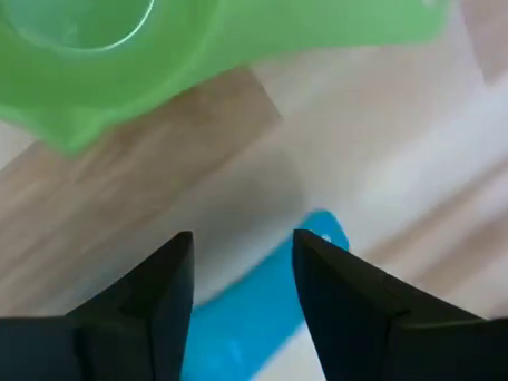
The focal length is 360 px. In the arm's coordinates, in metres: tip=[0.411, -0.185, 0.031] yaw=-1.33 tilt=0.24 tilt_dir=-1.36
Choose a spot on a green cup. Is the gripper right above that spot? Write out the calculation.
Green cup: at (72, 47)
Where the gripper would land: (215, 205)
Gap right in the picture ≈ -0.045 m
Gap up in the picture ≈ 0.057 m
Picture right, in the arm's axes = (cos(yaw), sin(yaw)) = (cos(-1.33), sin(-1.33)) = (0.238, -0.971)
Picture up, in the arm's axes = (-sin(yaw), cos(yaw)) = (0.971, 0.238)
Move = gap right × picture right + gap up × picture up = -0.045 × (0.238, -0.971) + 0.057 × (0.971, 0.238) = (0.045, 0.057) m
New position = tip + move = (0.411, -0.185) + (0.045, 0.057) = (0.456, -0.128) m
Length of the move = √(0.045² + 0.057²) = 0.073 m
Lined up (within 0.02 m)? 0.073 ≥ 0.02, so no
